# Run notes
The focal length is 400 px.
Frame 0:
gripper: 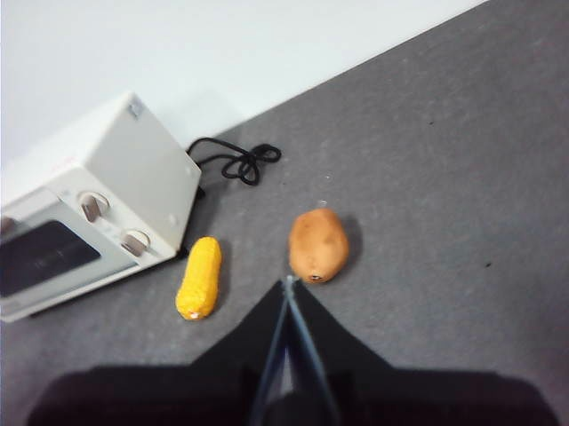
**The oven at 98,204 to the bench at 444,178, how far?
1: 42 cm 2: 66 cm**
1: 42 cm

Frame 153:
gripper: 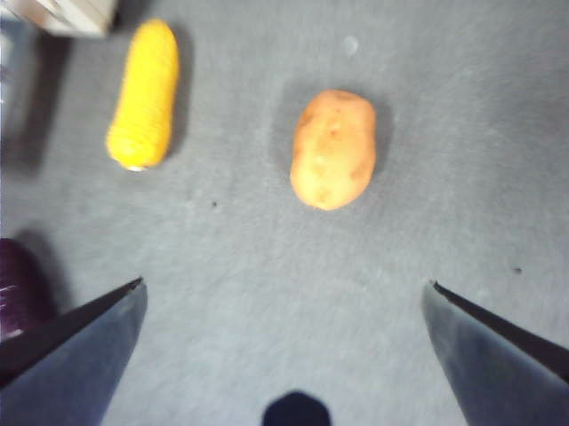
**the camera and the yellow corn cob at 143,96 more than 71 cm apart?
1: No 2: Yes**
1: No

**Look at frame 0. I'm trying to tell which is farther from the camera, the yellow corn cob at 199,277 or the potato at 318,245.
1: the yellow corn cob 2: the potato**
1: the yellow corn cob

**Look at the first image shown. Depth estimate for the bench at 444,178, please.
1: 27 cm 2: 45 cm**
2: 45 cm

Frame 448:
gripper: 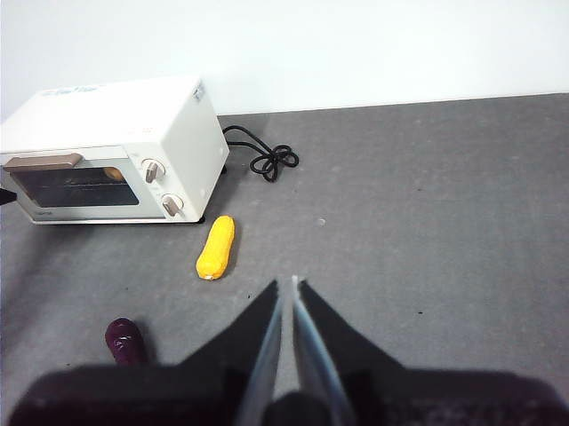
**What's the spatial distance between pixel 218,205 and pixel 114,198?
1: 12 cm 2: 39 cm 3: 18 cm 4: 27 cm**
3: 18 cm

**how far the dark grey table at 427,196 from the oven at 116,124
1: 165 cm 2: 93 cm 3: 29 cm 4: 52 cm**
4: 52 cm

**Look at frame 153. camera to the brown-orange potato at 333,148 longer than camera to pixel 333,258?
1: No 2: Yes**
1: No

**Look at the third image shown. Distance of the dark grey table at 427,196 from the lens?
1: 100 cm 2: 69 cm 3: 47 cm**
2: 69 cm

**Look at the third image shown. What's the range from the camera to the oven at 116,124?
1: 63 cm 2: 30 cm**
1: 63 cm

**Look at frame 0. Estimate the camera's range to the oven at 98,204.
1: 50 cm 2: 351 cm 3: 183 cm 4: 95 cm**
1: 50 cm

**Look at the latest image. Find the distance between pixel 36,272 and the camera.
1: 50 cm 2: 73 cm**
2: 73 cm

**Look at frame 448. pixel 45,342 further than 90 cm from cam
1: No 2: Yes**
1: No

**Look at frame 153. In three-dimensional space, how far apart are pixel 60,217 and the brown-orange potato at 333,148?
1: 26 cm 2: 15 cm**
1: 26 cm

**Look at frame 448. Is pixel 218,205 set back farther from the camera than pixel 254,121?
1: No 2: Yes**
1: No

